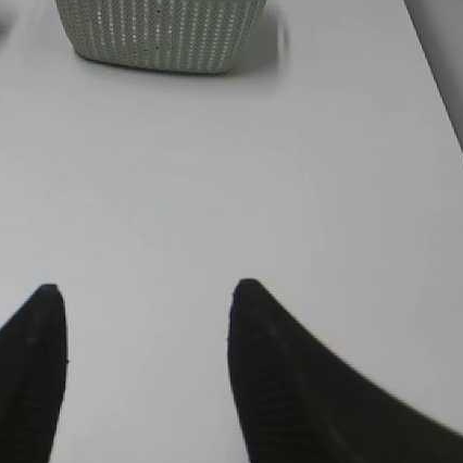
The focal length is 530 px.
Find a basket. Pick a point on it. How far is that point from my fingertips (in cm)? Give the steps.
Where the fingertips would meet: at (151, 325), depth ≈ 12.1 cm
Basket: at (160, 16), depth ≈ 46.5 cm
Ahead = object depth − fingertip depth = 46.5 − 12.1 = 34.4 cm
Right of the fingertips ≈ 0.4 cm
Down from the fingertips ≈ -19.7 cm
Total distance = √(ahead² + right² + down²) = √(34.4² + 0.4² + (-19.7)²) = 39.6 cm
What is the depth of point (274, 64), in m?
0.53
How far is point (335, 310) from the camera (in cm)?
37.2
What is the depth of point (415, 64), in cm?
53.9
